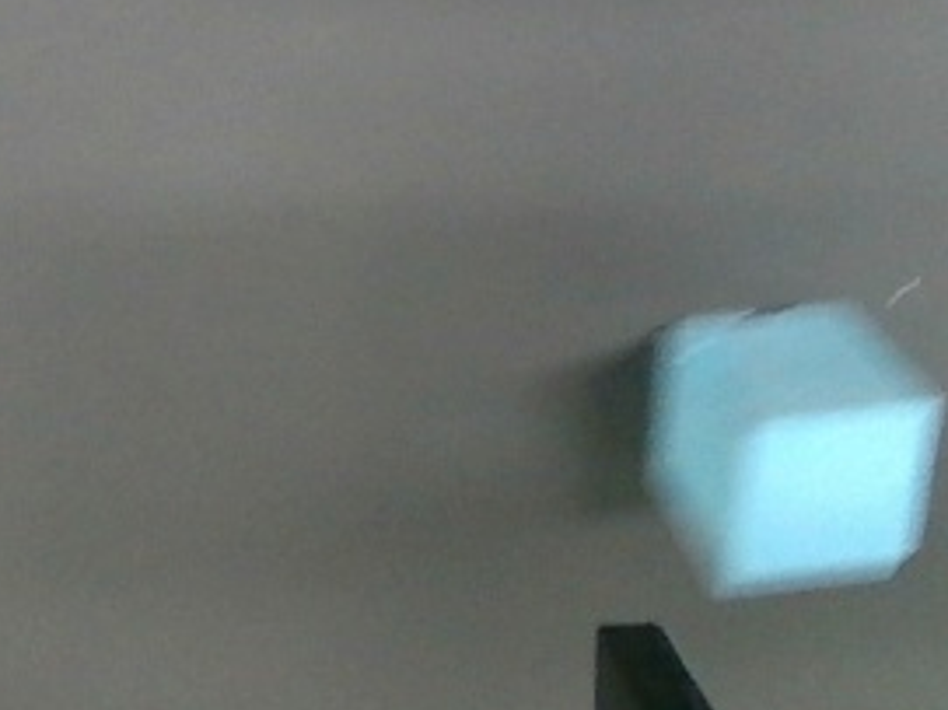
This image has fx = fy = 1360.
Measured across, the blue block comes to 10 centimeters.
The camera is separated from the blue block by 39 centimeters.
